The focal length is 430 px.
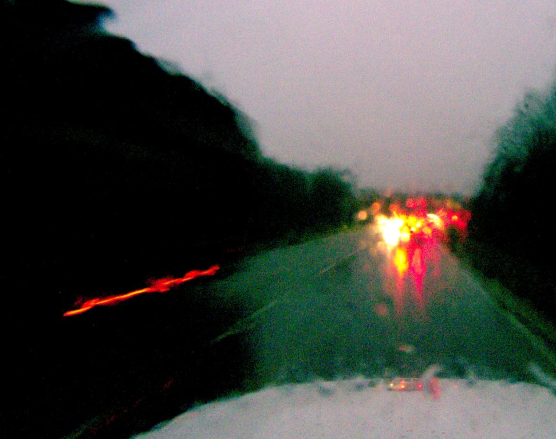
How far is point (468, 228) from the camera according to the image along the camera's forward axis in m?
31.2

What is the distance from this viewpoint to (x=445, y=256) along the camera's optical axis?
3200 centimetres

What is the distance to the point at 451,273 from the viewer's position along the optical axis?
31.6m

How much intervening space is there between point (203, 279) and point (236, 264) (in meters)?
1.05

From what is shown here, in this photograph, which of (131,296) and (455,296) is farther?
(455,296)

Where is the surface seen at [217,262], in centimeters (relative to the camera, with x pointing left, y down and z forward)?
(96, 73, 802)

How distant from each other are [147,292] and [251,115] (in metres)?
4.29

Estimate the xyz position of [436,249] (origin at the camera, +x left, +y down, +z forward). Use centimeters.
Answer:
(-1235, 238, 3216)

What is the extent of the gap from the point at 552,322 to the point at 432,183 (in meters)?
28.2

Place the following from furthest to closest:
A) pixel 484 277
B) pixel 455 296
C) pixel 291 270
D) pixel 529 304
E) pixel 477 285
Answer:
pixel 455 296
pixel 291 270
pixel 484 277
pixel 477 285
pixel 529 304

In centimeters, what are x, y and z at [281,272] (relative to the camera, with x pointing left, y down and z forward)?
(-15, 142, 1213)

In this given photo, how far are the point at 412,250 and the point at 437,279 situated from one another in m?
8.66

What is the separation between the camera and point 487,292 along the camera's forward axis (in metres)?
8.05

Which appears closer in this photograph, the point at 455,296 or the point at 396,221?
the point at 455,296

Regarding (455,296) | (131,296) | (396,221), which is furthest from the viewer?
(396,221)

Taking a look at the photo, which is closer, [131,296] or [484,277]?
[131,296]

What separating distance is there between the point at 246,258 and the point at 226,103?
293 cm

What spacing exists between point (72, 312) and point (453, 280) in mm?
31074

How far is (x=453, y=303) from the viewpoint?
103ft

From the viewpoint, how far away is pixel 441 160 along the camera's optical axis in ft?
104

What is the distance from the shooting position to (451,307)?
3114 centimetres

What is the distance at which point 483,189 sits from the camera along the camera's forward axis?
30.6 meters

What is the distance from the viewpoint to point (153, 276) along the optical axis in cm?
616
